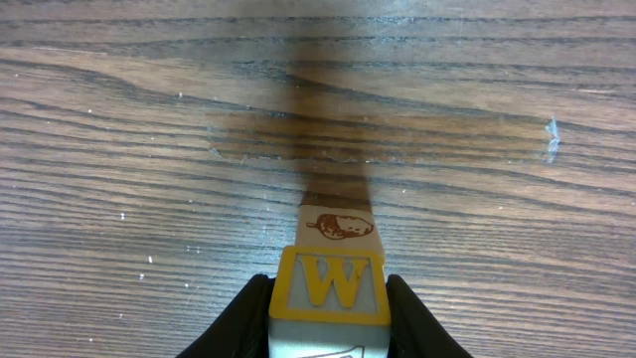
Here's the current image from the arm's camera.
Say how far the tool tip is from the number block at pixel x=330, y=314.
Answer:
16 millimeters
